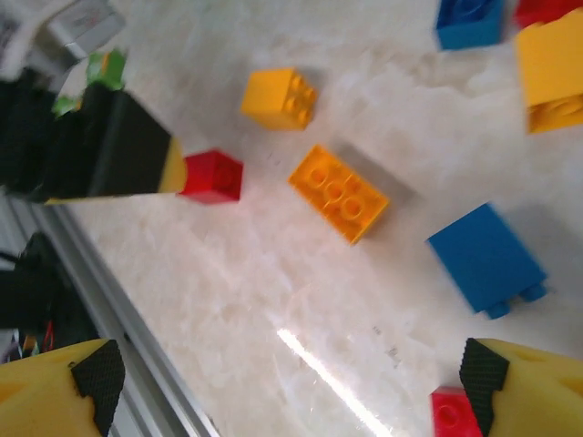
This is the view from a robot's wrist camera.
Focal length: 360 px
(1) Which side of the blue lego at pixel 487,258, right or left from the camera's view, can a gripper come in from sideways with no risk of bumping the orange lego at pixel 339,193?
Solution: right
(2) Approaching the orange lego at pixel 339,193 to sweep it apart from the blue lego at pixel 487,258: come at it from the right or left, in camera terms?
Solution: right
